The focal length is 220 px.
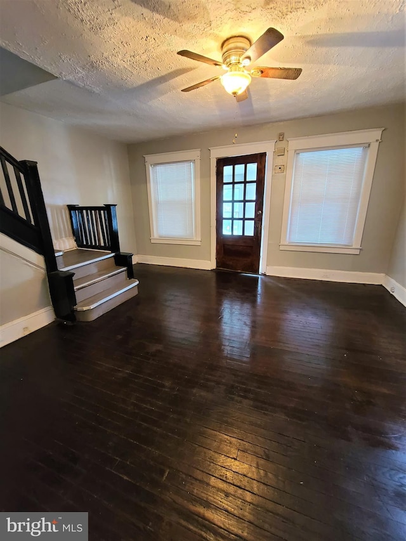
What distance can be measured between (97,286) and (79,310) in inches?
18.0

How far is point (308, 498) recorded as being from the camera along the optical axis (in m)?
1.08

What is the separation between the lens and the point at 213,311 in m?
2.96

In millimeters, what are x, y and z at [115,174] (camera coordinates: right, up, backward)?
(-1809, 2000, -4598)

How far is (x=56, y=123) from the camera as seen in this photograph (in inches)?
135

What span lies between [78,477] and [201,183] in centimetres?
431

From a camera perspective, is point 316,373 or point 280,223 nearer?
point 316,373

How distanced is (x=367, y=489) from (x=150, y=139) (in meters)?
5.36

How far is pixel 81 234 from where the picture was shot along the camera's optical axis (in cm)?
390

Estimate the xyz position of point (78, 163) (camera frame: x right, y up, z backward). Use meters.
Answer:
(-2.15, 1.85, -3.85)

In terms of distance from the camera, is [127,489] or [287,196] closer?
[127,489]

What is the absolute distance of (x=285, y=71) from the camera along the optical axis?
1.79 metres

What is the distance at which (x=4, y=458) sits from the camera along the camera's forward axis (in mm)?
1272

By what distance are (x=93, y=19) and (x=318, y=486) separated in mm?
3210

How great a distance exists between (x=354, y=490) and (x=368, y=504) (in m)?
0.06

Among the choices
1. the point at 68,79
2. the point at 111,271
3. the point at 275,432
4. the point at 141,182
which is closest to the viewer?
the point at 275,432

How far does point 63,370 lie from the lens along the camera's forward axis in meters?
1.96

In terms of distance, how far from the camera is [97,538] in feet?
3.14

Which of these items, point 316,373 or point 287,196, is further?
point 287,196

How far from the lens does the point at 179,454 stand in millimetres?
1278

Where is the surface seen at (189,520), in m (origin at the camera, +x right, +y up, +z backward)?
(-0.06, -1.14, -1.01)

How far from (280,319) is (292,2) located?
107 inches

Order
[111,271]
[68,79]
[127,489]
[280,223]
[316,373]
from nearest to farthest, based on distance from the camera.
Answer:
[127,489] < [316,373] < [68,79] < [111,271] < [280,223]
